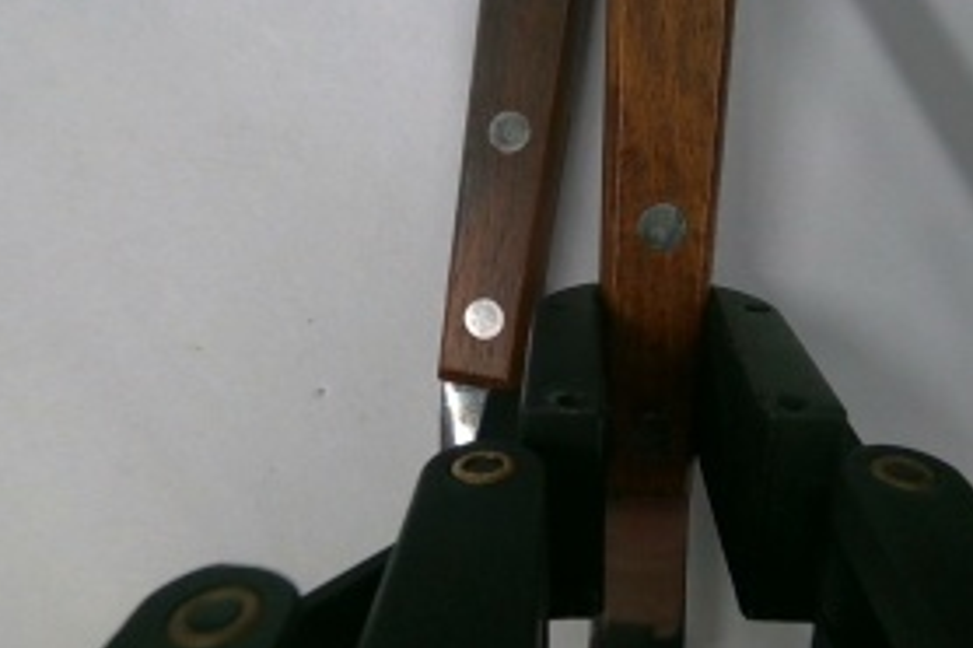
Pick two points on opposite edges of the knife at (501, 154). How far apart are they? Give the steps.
True size ≈ 1.4 cm
Endpoints: (462, 150), (560, 161)
Size in the image = sqrt((560 - 462)^2 + (161 - 150)^2) = 99 px
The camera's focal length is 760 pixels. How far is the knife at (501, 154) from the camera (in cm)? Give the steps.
Distance from the camera = focal length * true size / size in the image = 760 * 1.4 / 99 = 10.7 cm
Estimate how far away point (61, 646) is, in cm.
13.1
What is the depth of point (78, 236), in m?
0.125
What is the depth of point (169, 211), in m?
0.124
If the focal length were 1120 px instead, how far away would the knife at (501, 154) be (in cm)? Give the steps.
Distance from the camera = focal length * true size / size in the image = 1120 * 1.4 / 99 = 15.8 cm
